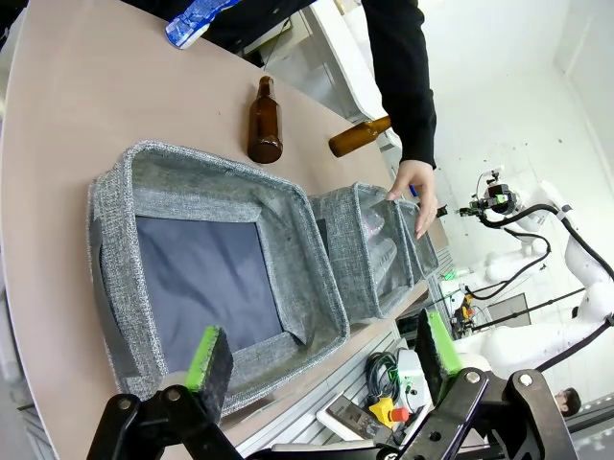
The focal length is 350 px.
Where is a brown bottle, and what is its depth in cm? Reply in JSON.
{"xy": [265, 146], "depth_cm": 50.9}
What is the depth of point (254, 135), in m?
0.512
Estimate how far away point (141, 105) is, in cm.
36.8
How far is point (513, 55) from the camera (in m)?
2.470
